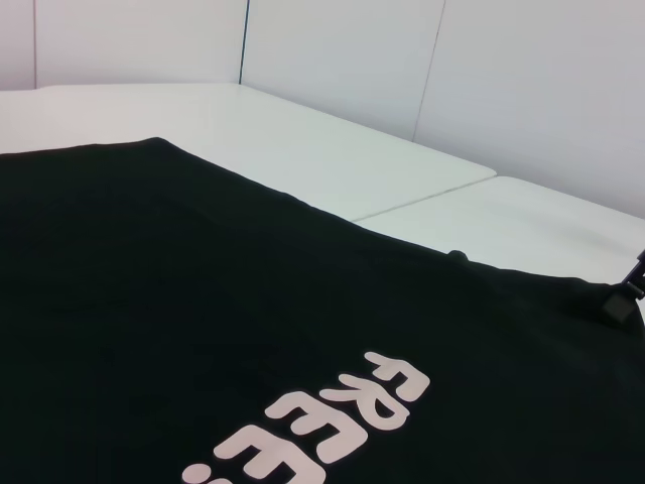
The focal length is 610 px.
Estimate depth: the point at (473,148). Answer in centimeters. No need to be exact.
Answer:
98 centimeters
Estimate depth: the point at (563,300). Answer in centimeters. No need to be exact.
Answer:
53 centimeters
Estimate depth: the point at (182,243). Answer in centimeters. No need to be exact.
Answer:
52 centimeters
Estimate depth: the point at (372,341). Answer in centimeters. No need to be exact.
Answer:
43 centimeters
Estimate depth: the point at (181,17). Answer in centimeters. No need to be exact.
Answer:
108 centimeters
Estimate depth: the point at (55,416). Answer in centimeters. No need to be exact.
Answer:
31 centimeters
